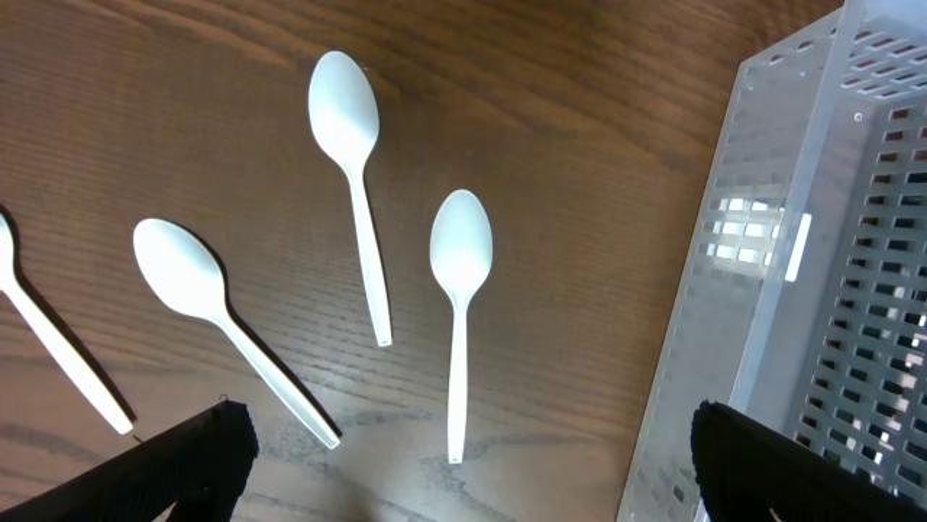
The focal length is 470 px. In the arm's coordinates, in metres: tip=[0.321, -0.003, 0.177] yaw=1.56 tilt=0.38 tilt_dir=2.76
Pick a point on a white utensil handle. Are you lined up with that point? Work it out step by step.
White utensil handle: pixel (63, 350)
Where the gripper would land: (419, 286)
Offset right in the image ≈ -0.199 m
Offset up in the image ≈ -0.034 m
Image right, in the arm's axes = (cos(yaw), sin(yaw)) = (cos(1.56), sin(1.56)) = (0.011, 1.000)
Image up, in the arm's axes = (-sin(yaw), cos(yaw)) = (-1.000, 0.011)
Move = offset right * image right + offset up * image up = -0.199 * (0.011, 1.000) + (-0.034) * (-1.000, 0.011) = (0.032, -0.199) m
Goal = tip + move = (0.321, -0.003) + (0.032, -0.199) = (0.353, -0.202) m
Length of the move = sqrt(0.032^2 + (-0.199)^2) = 0.202 m
Lined up (within 0.02 m)? 0.202 >= 0.02, so no
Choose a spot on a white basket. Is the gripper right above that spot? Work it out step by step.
White basket: pixel (797, 345)
Where the gripper would land: (419, 286)
Offset right in the image ≈ 0.255 m
Offset up in the image ≈ -0.043 m
Image right, in the arm's axes = (cos(yaw), sin(yaw)) = (cos(1.56), sin(1.56)) = (0.011, 1.000)
Image up, in the arm's axes = (-sin(yaw), cos(yaw)) = (-1.000, 0.011)
Move = offset right * image right + offset up * image up = 0.255 * (0.011, 1.000) + (-0.043) * (-1.000, 0.011) = (0.046, 0.255) m
Goal = tip + move = (0.321, -0.003) + (0.046, 0.255) = (0.367, 0.252) m
Length of the move = sqrt(0.046^2 + 0.255^2) = 0.259 m
Lined up (within 0.02 m)? 0.259 >= 0.02, so no
